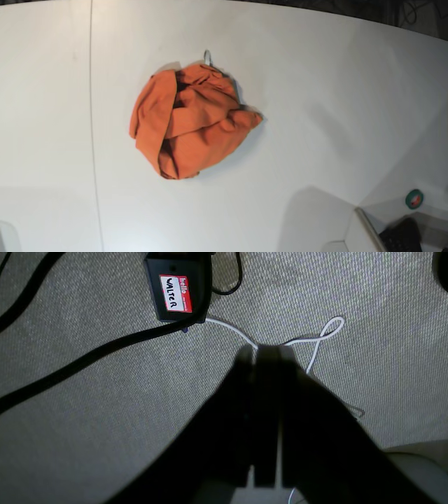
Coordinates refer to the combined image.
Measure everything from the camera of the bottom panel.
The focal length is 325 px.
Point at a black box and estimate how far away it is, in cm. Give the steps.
Pixel: (173, 293)
Opposite edges: (173, 253), (177, 320)
Size in pixels = sqrt((177 - 173)**2 + (320 - 253)**2) = 67 px
Real size ~ 13.5 cm
Depth = focal length * real size / size in pixels = 325 * 13.5 / 67 = 65.5 cm
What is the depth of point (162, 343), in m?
0.868
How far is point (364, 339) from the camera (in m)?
0.876
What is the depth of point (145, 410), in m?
1.055
